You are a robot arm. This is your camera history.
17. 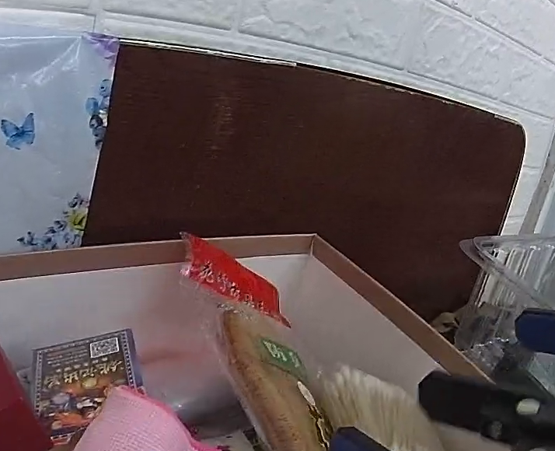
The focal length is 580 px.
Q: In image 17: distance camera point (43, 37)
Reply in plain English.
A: In camera coordinates, point (43, 37) has a depth of 26.7 cm.
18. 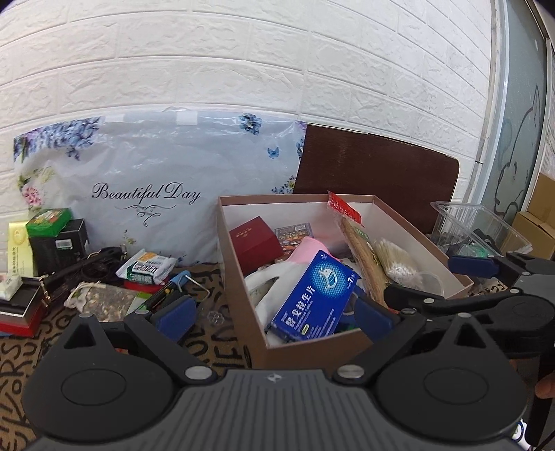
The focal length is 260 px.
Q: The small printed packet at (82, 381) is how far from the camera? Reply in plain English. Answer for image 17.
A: The camera's distance to the small printed packet at (82, 381) comes out to 27.2 cm.
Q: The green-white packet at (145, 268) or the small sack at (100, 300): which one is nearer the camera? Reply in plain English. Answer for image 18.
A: Of the green-white packet at (145, 268) and the small sack at (100, 300), nearest the camera position is the small sack.
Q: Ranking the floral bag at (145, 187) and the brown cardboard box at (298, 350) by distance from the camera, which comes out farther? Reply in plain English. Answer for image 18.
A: Between the brown cardboard box at (298, 350) and the floral bag at (145, 187), the one that lies farther from the camera is the floral bag.
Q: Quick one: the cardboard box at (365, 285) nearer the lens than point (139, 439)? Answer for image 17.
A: no
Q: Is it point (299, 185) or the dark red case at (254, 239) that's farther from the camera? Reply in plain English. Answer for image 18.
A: Of point (299, 185) and the dark red case at (254, 239), the one with the larger depth is point (299, 185).
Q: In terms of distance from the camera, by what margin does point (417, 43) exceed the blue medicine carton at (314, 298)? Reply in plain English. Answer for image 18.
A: The difference in camera distance, point (417, 43) minus the blue medicine carton at (314, 298), is 13.6 cm.
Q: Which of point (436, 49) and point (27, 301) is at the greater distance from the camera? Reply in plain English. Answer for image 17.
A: Of point (436, 49) and point (27, 301), the one sitting further away is point (436, 49).
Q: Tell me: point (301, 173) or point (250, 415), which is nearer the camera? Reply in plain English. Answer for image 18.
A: Depth-wise, of point (301, 173) and point (250, 415), the nearer is point (250, 415).
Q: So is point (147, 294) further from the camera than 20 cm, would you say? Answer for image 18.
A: yes
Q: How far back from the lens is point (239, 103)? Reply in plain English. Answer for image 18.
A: Point (239, 103) sits 35.8 cm from the camera.
